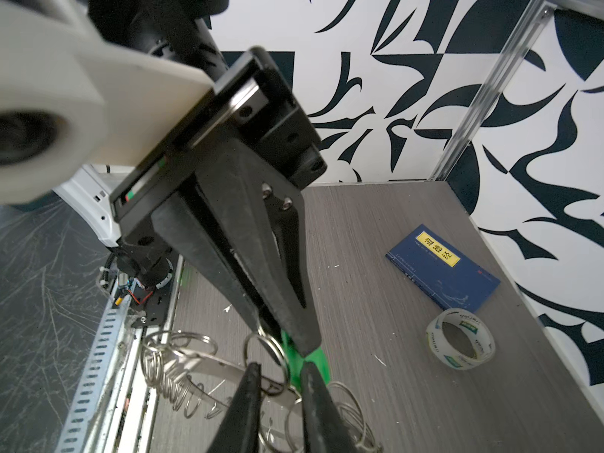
> I need to know: is the spot at pixel (136,319) over 40 in from the camera? Return a boolean.
false
> Along the viewing direction, how far away is the spot at pixel (464,146)?
29.2 in, roughly.
> How far from the camera would you say the yellow label is?
Around 23.3 in.
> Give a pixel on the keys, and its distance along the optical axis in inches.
I can't see the keys here.
